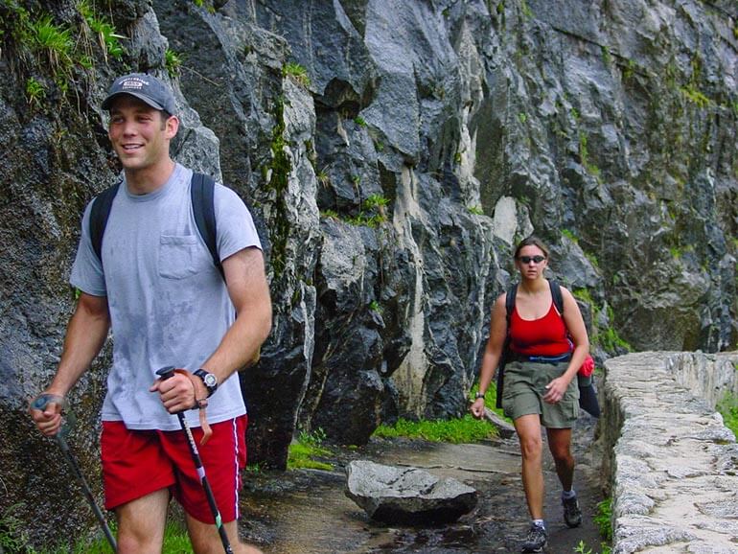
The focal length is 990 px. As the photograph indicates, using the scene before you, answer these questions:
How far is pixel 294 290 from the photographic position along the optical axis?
10.8 meters

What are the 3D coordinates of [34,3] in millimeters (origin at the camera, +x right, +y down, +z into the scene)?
(-2149, -1761, 6348)

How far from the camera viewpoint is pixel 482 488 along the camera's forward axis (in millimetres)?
11242

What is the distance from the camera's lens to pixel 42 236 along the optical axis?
19.7ft

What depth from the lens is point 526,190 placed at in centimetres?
2681

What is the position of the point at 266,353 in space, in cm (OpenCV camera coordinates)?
(-108, 81, 1046)

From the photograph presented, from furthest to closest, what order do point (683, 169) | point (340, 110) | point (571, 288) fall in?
point (683, 169) → point (571, 288) → point (340, 110)

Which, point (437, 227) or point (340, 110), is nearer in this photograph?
point (340, 110)

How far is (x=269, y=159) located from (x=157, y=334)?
22.6 ft

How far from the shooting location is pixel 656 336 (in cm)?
3294

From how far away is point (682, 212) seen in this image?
117ft

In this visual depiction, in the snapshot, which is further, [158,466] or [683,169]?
[683,169]

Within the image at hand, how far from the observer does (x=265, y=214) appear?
10430 mm

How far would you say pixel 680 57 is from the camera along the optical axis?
36688mm

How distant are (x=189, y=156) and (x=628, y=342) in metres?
26.2

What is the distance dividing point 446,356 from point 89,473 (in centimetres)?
1228

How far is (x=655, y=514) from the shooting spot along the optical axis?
482 cm

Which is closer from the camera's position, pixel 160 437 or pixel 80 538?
pixel 160 437

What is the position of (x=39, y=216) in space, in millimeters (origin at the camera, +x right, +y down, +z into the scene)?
(-2009, -371, 6020)

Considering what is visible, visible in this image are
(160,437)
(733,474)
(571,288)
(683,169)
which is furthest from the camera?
(683,169)

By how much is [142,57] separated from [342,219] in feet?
23.6

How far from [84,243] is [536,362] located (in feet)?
15.0

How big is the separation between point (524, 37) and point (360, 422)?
1867cm
